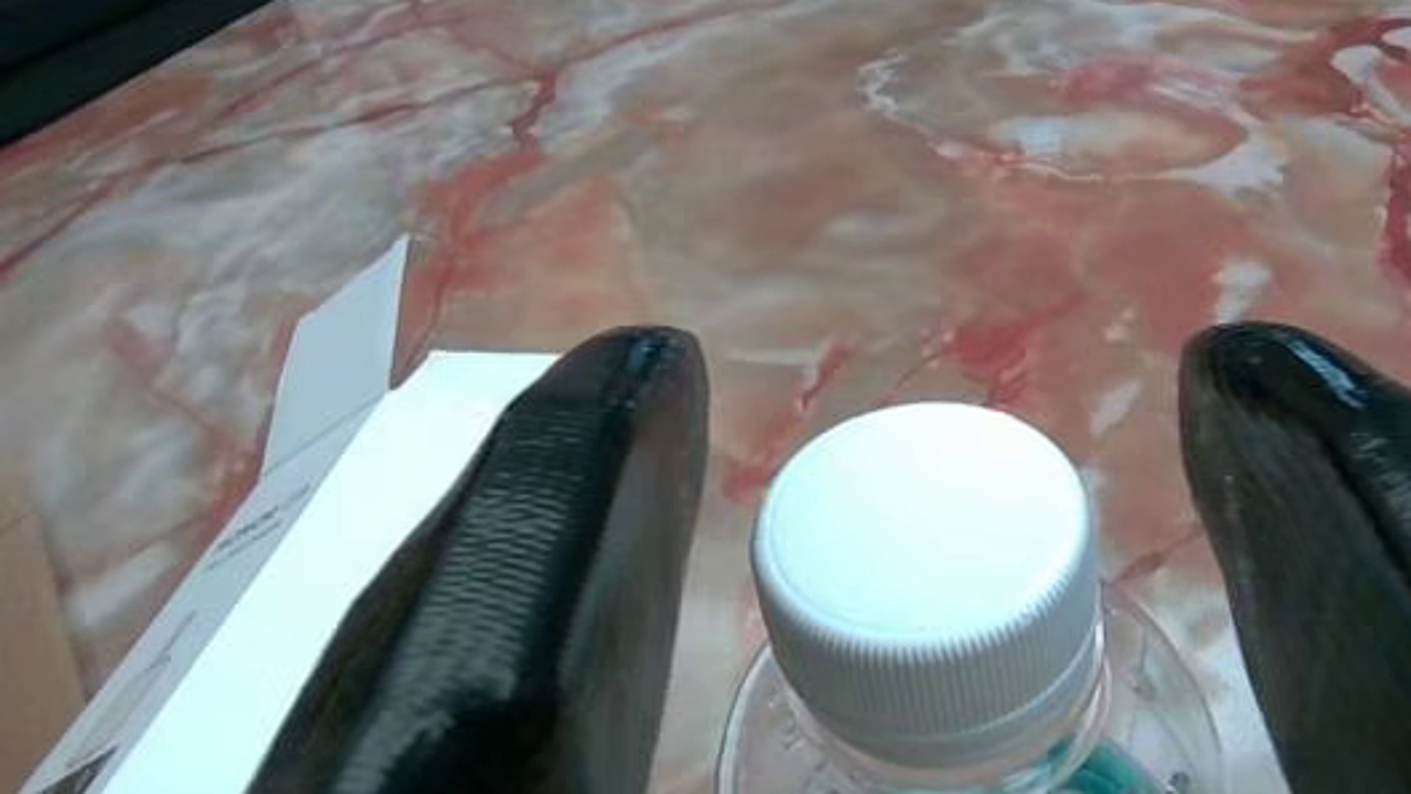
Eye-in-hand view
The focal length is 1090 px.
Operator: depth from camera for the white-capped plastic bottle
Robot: Around 8.4 centimetres.
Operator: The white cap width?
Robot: Close to 2.6 centimetres.
